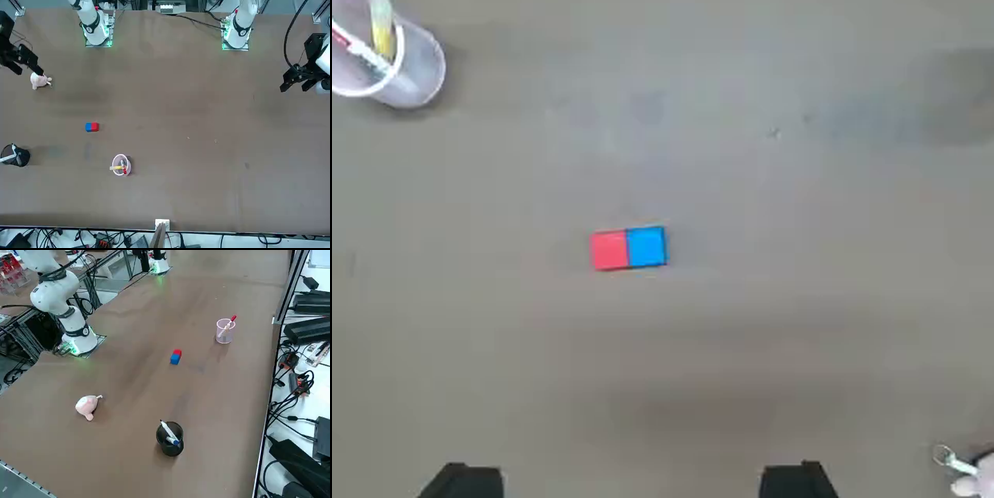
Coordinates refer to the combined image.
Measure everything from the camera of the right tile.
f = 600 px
- Quick one: depth of the small bright blue cube-like block at (x=649, y=247)? Round it. Write numbers in words.
- Fifty-nine centimetres.
- Compute the depth of the spot at pixel (x=942, y=200) in camera coordinates. Round it. Write numbers in words.
- Sixty centimetres.
- how far away is the brown table at (x=640, y=386) from the camera in this shot
Round it. Write numbers in words.
- Sixty-four centimetres.
- What's the depth of the small bright red cube at (x=610, y=250) in this frame? Round it. Write numbers in words.
- Fifty-nine centimetres.
- What is the depth value of the spot at pixel (x=614, y=333)? Round it. Write numbers in words.
- Sixty-three centimetres.
- What's the z-distance of the spot at pixel (x=488, y=16) from the camera? Round it. Write numbers in words.
- Sixty-one centimetres.
- How far is the small bright red cube at (x=610, y=250) located from the brown table at (x=640, y=386)? Round it. Write numbers in words.
- Sixteen centimetres.
- Compute the depth of the spot at pixel (x=956, y=472) in camera coordinates. Round it. Write numbers in words.
- Sixty-three centimetres.
